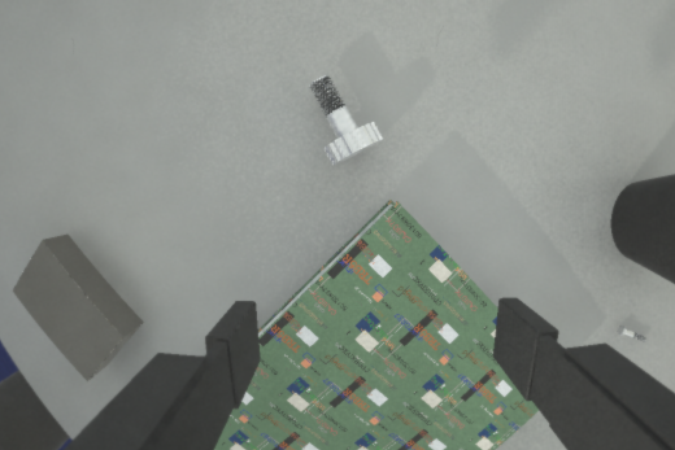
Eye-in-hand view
**In the direction the fingers point, how far is the bolt at <630, 333> ahead of the jaws? Use a full sentence.**
In the pointing direction, the distance still to close between the jaws and the bolt at <630, 333> is 8.3cm.

**Whether the bolt at <343, 123> is to the gripper's right. Write 1 for yes and 0 for no.**
0

**How far must the fingertips go to be at the cup at <671, 227>? Use a full sentence.**
From the end effector fingertips to the cup at <671, 227> it is 15.5cm.

**To aim at the book at <378, 363>, must I shift up or down in what my camera sees? Use a full sentence.**
For pointing at the book at <378, 363>, the required shift in the wrist image is down.

**Homework: in the wrist camera image, how far above or below the gripper axis is the bolt at <630, 333>? Use a full sentence.**
Relative to where the jaws point in the wrist view, the bolt at <630, 333> is 4.8cm down.

